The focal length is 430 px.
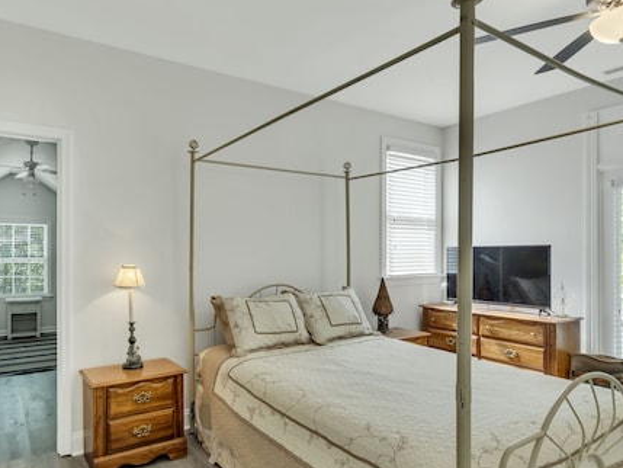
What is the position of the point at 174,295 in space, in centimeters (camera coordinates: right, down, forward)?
(-107, 48, 323)

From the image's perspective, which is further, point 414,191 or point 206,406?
point 414,191

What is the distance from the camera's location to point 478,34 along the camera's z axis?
317 centimetres

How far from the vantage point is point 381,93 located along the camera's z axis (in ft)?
14.0

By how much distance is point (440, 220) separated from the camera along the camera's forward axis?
529 cm

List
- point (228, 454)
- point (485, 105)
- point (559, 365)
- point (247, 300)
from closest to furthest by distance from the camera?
point (228, 454)
point (247, 300)
point (559, 365)
point (485, 105)

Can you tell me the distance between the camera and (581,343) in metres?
4.22

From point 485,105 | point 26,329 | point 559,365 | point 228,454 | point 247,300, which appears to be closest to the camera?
point 228,454

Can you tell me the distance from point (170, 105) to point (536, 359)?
12.2ft

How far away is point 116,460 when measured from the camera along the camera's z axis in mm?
2513

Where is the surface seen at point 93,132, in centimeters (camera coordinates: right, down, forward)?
(-154, -71, 289)

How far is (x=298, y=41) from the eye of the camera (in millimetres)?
3103

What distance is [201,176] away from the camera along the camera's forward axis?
3404 mm

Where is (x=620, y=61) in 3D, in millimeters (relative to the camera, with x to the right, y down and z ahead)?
(2346, -1321, 3769)

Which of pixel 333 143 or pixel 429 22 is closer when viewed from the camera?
pixel 429 22

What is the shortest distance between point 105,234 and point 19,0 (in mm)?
1500

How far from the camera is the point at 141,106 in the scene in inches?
123

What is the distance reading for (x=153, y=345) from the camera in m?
3.10

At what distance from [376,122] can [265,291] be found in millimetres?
2225

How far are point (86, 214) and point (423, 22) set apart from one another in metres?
2.56

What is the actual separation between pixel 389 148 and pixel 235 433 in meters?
3.42

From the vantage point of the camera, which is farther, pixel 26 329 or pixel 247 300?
pixel 26 329

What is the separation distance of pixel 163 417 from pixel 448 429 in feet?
6.06
